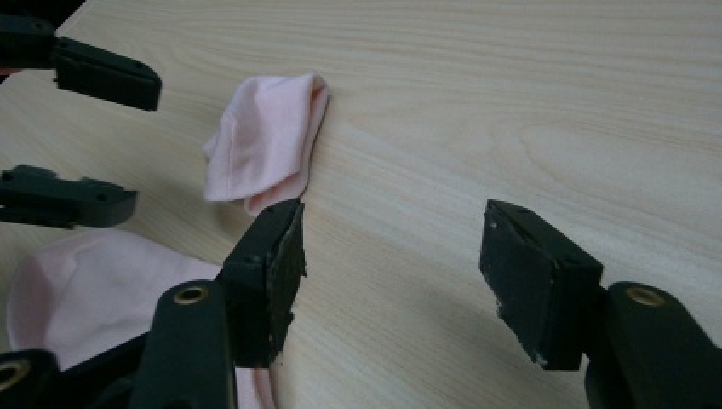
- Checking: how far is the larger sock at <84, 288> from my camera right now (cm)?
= 21.2
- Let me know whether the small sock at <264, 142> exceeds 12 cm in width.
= Nope.
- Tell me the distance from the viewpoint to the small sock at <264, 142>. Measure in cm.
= 19.8
